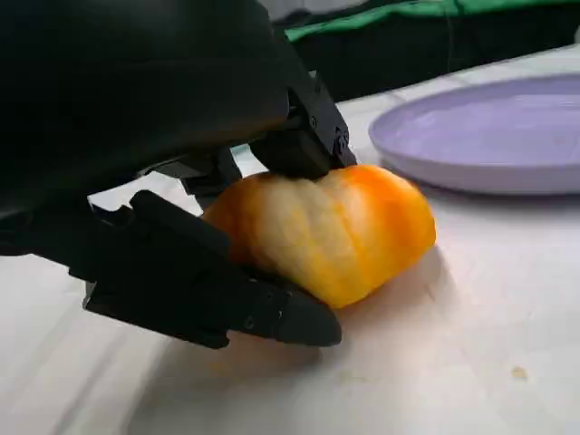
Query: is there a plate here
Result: Yes
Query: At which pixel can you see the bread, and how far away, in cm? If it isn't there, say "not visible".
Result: (335, 231), 12 cm
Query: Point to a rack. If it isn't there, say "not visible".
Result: not visible
